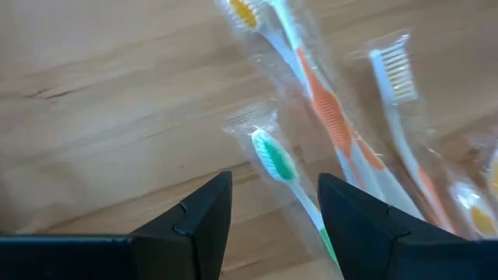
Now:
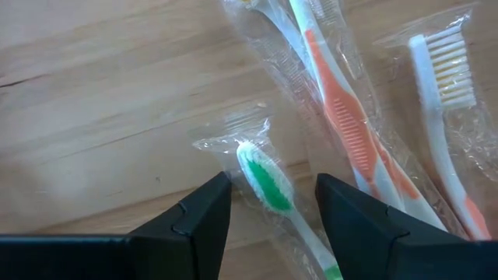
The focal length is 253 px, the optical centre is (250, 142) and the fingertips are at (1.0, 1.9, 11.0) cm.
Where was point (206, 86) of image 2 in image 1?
[223, 89]
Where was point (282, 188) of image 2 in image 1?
[287, 162]
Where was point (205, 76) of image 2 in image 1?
[218, 83]
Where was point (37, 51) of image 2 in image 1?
[82, 68]
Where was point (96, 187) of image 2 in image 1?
[131, 176]
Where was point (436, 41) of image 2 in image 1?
[388, 54]
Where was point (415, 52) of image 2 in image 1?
[374, 62]
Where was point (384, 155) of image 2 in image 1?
[357, 138]
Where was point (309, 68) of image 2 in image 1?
[299, 75]
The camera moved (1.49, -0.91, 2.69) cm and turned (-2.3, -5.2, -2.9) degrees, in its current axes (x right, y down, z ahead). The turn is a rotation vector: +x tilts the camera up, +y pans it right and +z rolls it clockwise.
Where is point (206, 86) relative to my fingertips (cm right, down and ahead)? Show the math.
Match in image 1: (223, 89)
Lens distortion: small
With the camera's turn undone = (223, 89) rotated by (2.3, 5.2, 2.9) degrees = (249, 78)
Shift in x = 249 - 206 = 43 px
Pixels from centre = 249 - 250 = -1 px
Depth = (focal length * move right - pixels from centre * move ahead) / shift = (253 * 1.49 - (-1) * 2.69) / 43 = (376.97 - (-2.69)) / 43 = 379.66 / 43 = 8.8 cm
Right of the camera = (x - centre x) * depth / focal length = (206 - 250) * 8.8 / 253 = -1.5 cm
Down from the camera = (y - centre y) * depth / focal length = (86 - 142) * 8.8 / 253 = -1.9 cm
Offset = (right, down, depth) - fingertips = (-1.5, -1.9, 8.8) - (1.0, 1.9, 11.0) = (-2.5, -3.8, -2.2) cm
If I closed now, would that point be between the fingertips? no
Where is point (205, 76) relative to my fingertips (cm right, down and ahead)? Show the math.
Match in image 1: (218, 83)
Lens distortion: small
With the camera's turn undone = (218, 83) rotated by (2.3, 5.2, 2.9) degrees = (244, 72)
Shift in x = 244 - 205 = 39 px
Pixels from centre = 244 - 250 = -6 px
Depth = (focal length * move right - pixels from centre * move ahead) / shift = (253 * 1.49 - (-6) * 2.69) / 39 = (376.97 - (-16.14)) / 39 = 393.11 / 39 = 10.1 cm
Right of the camera = (x - centre x) * depth / focal length = (205 - 250) * 10.1 / 253 = -1.8 cm
Down from the camera = (y - centre y) * depth / focal length = (76 - 142) * 10.1 / 253 = -2.6 cm
Offset = (right, down, depth) - fingertips = (-1.8, -2.6, 10.1) - (1.0, 1.9, 11.0) = (-2.8, -4.5, -0.9) cm
If I closed now, would that point be between the fingertips? no
